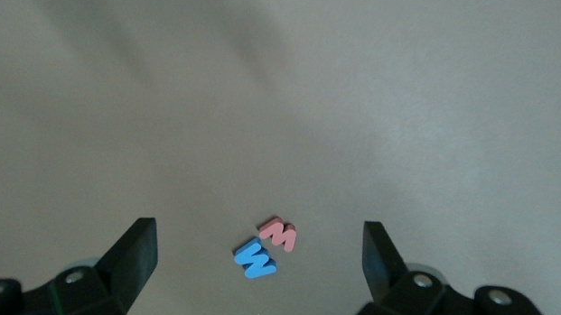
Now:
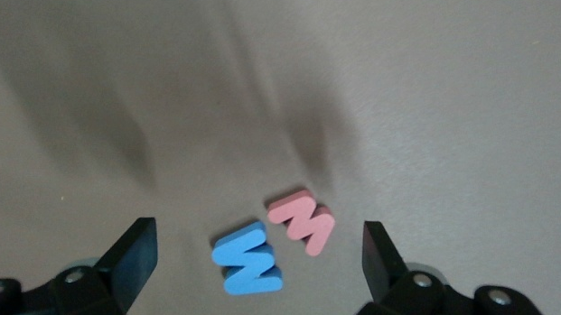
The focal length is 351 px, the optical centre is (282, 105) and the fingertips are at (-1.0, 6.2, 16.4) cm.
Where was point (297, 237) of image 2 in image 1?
[278, 243]
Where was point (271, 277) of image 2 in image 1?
[269, 265]
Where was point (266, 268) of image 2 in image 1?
[265, 261]
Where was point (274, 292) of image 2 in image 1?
[273, 273]
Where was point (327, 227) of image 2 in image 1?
[292, 237]
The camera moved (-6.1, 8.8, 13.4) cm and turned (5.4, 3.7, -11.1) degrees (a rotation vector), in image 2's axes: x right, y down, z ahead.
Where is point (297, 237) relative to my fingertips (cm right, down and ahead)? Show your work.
In image 1: (278, 243)
Lens distortion: small
With the camera's turn undone = (278, 243) rotated by (-5.4, -3.7, 11.1) degrees = (224, 278)
Disparity in x = 224 - 297 = -73 px
Pixels from centre = 224 - 282 = -58 px
Depth = (focal length × move right - pixels from centre × move ahead) / disparity = (351 × (-6.1) - (-58) × 13.4) / (-73) = (-2141.1 - (-777.2)) / (-73) = -1363.9 / (-73) = 18.7 cm
Right of the camera = (x - centre x) × depth / focal length = (297 - 282) × 18.7 / 351 = 0.8 cm
Down from the camera = (y - centre y) × depth / focal length = (237 - 105) × 18.7 / 351 = 7.0 cm
From the fingertips = (right, down, depth) - fingertips = (0.8, 7.0, 18.7) - (-1.0, 6.2, 16.4) = (1.8, 0.8, 2.3) cm
If I closed now, would that point be between the fingertips? no
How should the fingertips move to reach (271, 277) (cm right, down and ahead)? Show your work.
In image 1: (269, 265)
Lens distortion: small
With the camera's turn undone = (269, 265) rotated by (-5.4, -3.7, 11.1) degrees = (209, 300)
Disparity in x = 209 - 271 = -62 px
Pixels from centre = 209 - 282 = -73 px
Depth = (focal length × move right - pixels from centre × move ahead) / disparity = (351 × (-6.1) - (-73) × 13.4) / (-62) = (-2141.1 - (-978.2)) / (-62) = -1162.9 / (-62) = 18.8 cm
Right of the camera = (x - centre x) × depth / focal length = (271 - 282) × 18.8 / 351 = -0.6 cm
Down from the camera = (y - centre y) × depth / focal length = (277 - 105) × 18.8 / 351 = 9.2 cm
From the fingertips = (right, down, depth) - fingertips = (-0.6, 9.2, 18.8) - (-1.0, 6.2, 16.4) = (0.4, 3.0, 2.4) cm
If I closed now, would that point be between the fingertips? no
